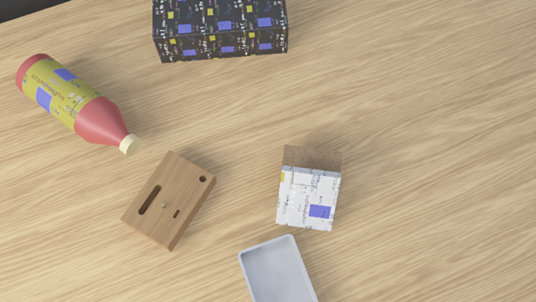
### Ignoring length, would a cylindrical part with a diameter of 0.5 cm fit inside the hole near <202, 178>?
yes

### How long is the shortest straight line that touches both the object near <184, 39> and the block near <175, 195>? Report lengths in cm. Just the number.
16.7

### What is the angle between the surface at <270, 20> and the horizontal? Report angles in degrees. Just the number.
0

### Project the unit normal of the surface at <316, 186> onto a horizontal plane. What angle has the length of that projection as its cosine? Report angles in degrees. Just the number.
34

